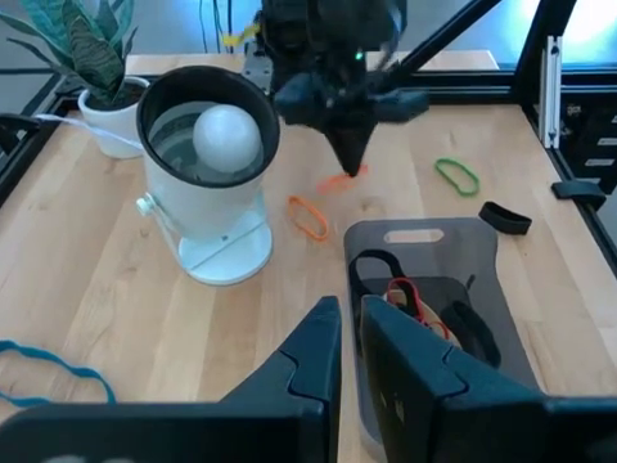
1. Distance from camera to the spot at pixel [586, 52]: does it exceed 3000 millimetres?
No.
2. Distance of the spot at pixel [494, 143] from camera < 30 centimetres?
No.
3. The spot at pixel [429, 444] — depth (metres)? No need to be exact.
0.06
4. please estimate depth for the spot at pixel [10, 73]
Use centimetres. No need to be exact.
263
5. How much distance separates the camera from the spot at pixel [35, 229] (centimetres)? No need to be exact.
50
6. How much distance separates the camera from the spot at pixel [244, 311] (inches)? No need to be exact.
16
